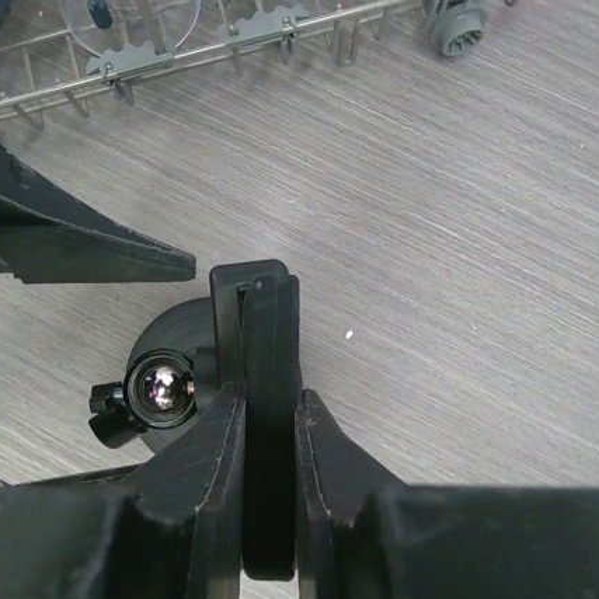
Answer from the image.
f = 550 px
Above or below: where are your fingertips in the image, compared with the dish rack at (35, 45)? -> below
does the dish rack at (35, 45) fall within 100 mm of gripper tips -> no
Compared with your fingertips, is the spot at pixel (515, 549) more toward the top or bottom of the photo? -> bottom
